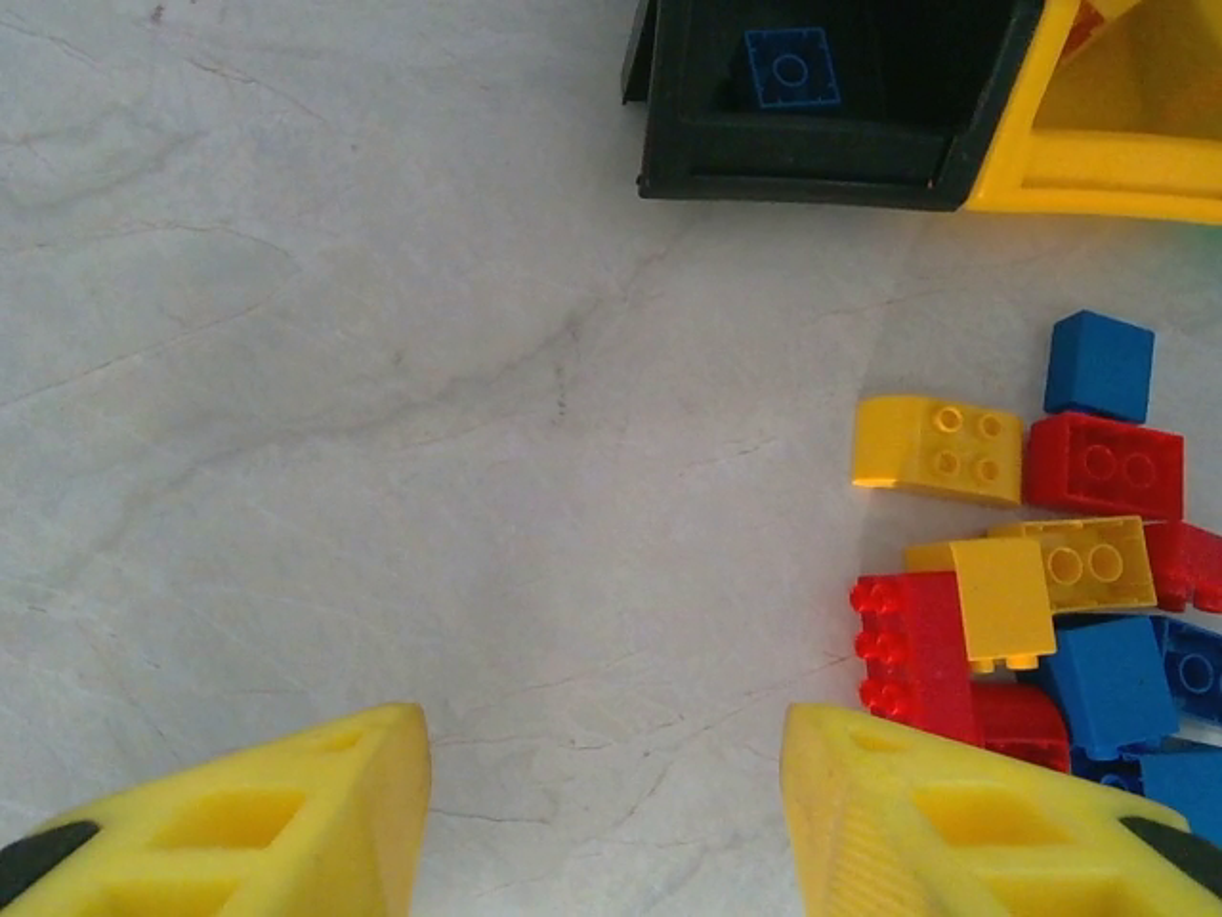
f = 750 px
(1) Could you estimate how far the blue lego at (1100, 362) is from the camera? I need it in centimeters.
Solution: 28.2 centimeters
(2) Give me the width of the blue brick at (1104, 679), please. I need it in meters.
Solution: 0.036 meters
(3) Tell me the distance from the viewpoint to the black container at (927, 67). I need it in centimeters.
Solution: 27.8 centimeters
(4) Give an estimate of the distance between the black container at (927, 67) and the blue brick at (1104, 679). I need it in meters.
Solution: 0.225 meters
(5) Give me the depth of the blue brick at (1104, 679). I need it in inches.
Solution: 9.5 inches
